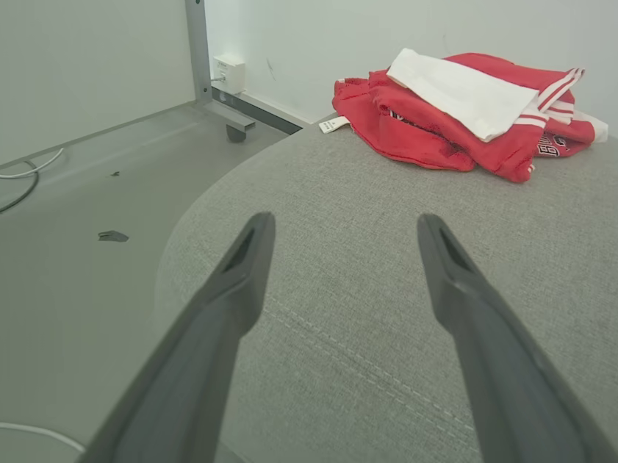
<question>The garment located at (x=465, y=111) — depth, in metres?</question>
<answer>0.327 m.</answer>
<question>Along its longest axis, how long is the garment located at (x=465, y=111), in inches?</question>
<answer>Probably 5.1 in.</answer>
